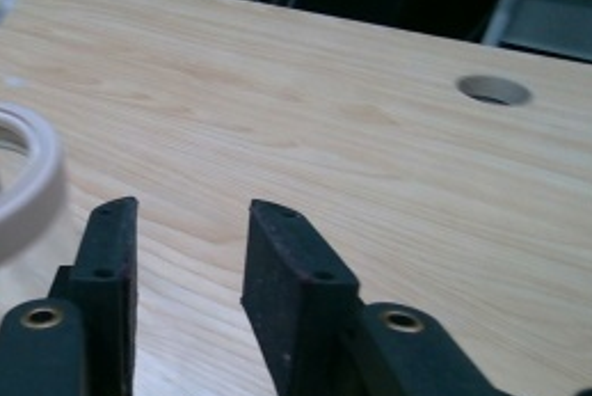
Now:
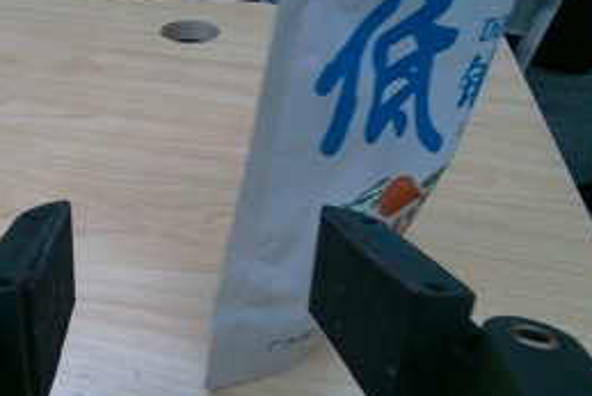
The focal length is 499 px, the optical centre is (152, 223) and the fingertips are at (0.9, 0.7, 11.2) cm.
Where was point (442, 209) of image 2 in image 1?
out of view
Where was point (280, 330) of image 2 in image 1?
out of view
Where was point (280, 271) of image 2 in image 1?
out of view
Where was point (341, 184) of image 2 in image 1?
out of view
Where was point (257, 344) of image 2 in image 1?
out of view
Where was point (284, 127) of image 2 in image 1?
out of view
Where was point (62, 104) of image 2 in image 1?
[360, 158]
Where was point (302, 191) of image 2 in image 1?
out of view
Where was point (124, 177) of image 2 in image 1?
[454, 265]
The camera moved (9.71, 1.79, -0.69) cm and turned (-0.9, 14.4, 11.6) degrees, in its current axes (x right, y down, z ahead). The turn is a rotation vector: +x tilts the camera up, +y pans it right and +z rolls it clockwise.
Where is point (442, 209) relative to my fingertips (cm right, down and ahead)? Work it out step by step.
Same point in image 1: out of view, so can't triangulate
Estimated depth ≈ 24.8 cm
Right of the camera = (x - centre x) · depth / focal length = (442 - 152) · 24.8 / 499 = 14.4 cm
Down from the camera = (y - centre y) · depth / focal length = (209 - 223) · 24.8 / 499 = -0.7 cm
Offset = (right, down, depth) - fingertips = (14.4, -0.7, 24.8) - (0.9, 0.7, 11.2) = (13.5, -1.4, 13.6) cm
Between the fingers? no
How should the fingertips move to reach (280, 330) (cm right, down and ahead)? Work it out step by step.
Same point in image 1: out of view, so can't triangulate
Estimated depth ≈ 16.3 cm
Right of the camera = (x - centre x) · depth / focal length = (280 - 152) · 16.3 / 499 = 4.2 cm
Down from the camera = (y - centre y) · depth / focal length = (330 - 223) · 16.3 / 499 = 3.5 cm
Offset = (right, down, depth) - fingertips = (4.2, 3.5, 16.3) - (0.9, 0.7, 11.2) = (3.3, 2.8, 5.1) cm
Between the fingers? no
